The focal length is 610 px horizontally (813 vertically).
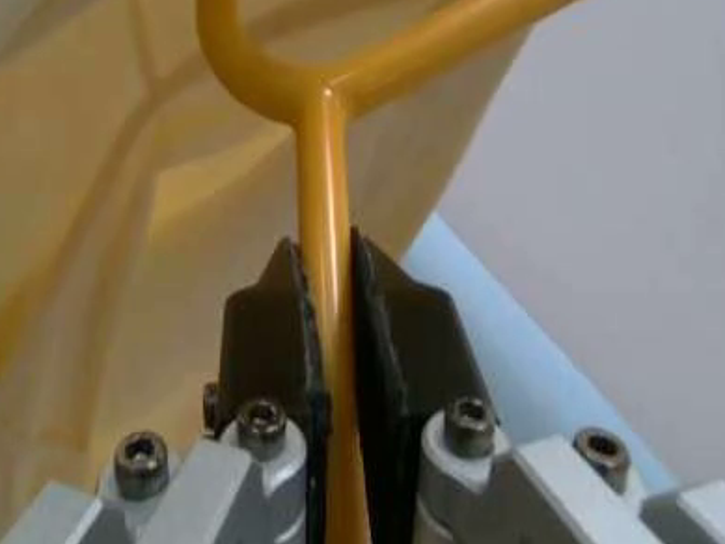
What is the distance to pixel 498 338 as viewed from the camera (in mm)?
559

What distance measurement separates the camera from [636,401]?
65.9 centimetres

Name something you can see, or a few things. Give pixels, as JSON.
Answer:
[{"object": "yellow plastic clothes hanger", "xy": [323, 190]}]

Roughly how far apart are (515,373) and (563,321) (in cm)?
15.6

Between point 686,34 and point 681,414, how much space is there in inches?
11.02

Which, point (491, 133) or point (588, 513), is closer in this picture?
point (588, 513)

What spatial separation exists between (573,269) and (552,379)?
147 millimetres

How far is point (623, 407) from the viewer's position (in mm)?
662

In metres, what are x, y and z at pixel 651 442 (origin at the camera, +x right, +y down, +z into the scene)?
(0.287, 0.129, 0.655)

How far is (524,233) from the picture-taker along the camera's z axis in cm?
69.1

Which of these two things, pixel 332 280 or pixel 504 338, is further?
pixel 504 338

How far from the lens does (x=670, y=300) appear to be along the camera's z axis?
2.132 ft

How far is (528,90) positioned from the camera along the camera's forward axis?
0.689 meters

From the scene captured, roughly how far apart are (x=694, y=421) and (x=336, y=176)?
620 mm

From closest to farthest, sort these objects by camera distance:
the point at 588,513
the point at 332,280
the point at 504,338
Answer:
the point at 588,513 < the point at 332,280 < the point at 504,338

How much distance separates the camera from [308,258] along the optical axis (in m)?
0.125

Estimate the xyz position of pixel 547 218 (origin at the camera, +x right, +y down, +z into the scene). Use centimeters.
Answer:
(19.3, -4.2, 68.5)

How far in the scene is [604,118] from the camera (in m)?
0.667
